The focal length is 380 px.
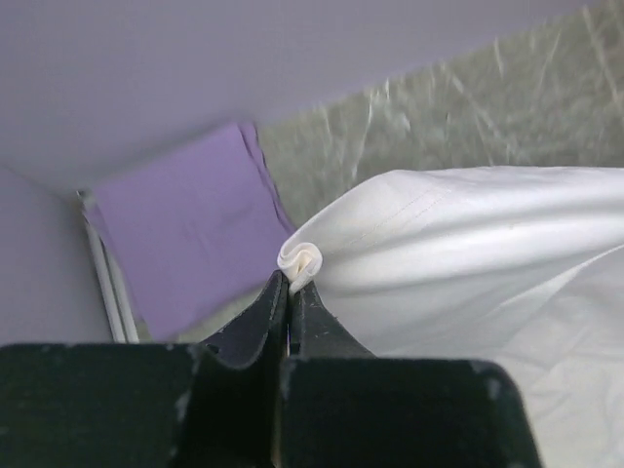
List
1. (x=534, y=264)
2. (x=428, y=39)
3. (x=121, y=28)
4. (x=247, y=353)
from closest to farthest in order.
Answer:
(x=247, y=353) → (x=534, y=264) → (x=121, y=28) → (x=428, y=39)

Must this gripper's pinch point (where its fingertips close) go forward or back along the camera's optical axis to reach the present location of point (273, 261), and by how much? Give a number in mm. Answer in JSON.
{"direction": "forward", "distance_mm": 332}

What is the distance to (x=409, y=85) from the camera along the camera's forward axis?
1.842 feet

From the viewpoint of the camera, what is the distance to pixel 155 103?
17.88 inches

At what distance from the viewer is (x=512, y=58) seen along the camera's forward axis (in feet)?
1.85

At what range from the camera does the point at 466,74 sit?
1.841 ft

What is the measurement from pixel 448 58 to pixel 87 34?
0.48 meters

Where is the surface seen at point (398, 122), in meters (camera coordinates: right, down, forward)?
(0.126, -0.164, 0.547)

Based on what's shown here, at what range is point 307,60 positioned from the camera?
48.2 cm

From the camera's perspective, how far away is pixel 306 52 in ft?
1.53

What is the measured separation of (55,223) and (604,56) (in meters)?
0.81

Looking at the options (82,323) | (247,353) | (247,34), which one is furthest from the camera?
(82,323)

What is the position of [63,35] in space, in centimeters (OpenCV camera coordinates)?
(-22.2, -18.1, 33.9)

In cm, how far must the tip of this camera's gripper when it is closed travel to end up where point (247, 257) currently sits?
34.5

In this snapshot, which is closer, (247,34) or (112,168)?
(247,34)

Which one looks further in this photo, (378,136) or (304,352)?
(378,136)

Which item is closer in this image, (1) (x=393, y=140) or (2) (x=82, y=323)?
(2) (x=82, y=323)

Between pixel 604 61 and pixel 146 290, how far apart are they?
0.72m

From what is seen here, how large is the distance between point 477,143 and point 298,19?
29.4cm

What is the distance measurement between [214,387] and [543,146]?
0.61 meters

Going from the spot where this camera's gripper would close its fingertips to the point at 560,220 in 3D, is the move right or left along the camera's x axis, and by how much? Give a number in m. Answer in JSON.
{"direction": "right", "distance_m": 0.198}

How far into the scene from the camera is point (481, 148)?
1.741ft

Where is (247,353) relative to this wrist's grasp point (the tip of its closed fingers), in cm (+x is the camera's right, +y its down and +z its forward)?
(-0.6, 0.5, -7.5)

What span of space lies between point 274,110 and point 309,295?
0.48 m

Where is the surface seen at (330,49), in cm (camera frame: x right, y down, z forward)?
(2.4, -23.5, 47.6)

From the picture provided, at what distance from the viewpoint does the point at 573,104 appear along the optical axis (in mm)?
540

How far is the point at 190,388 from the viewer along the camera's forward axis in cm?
3.5
